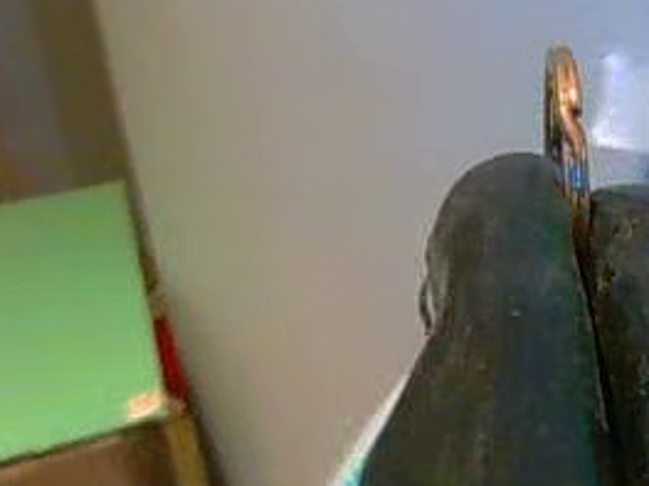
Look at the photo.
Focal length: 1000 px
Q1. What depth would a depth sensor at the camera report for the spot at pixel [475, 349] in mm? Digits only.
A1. 66

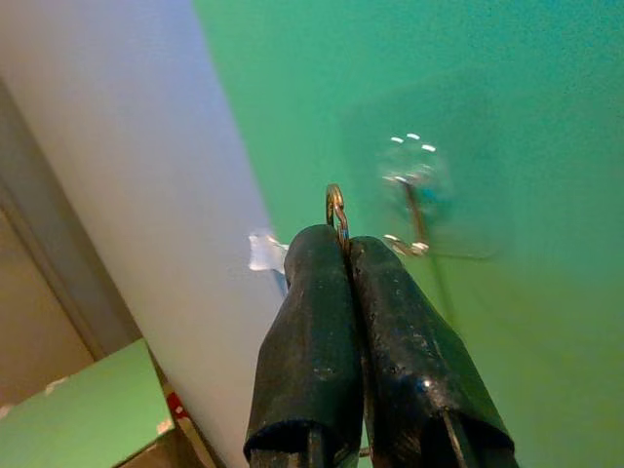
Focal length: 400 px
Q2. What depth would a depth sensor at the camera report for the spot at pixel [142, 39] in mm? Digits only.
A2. 240

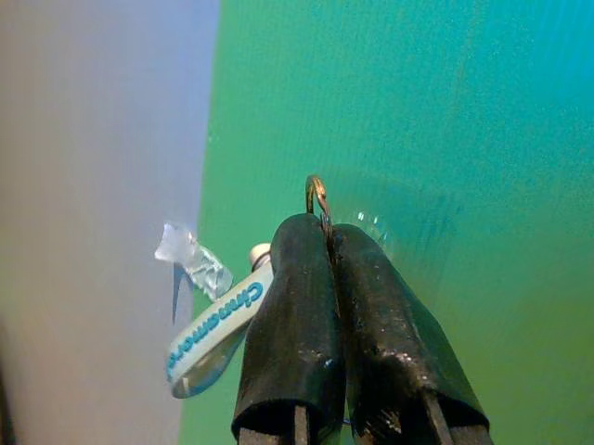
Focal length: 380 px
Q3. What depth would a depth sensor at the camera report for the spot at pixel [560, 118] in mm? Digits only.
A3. 92

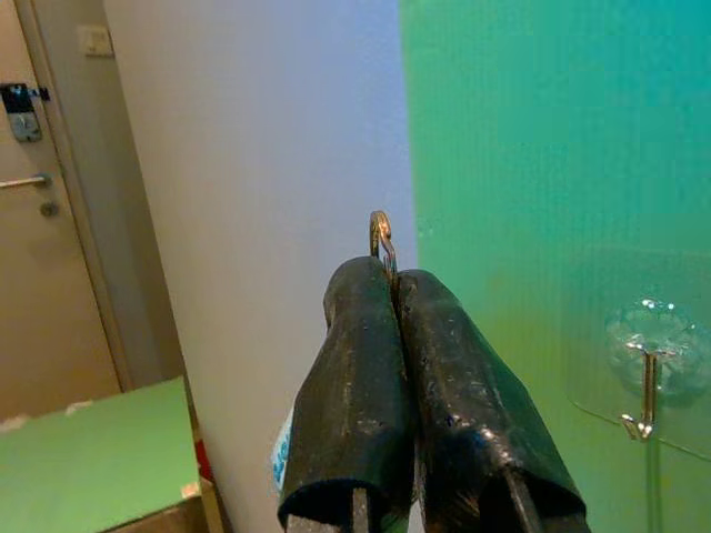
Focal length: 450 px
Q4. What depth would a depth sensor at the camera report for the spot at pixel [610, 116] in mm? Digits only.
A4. 116

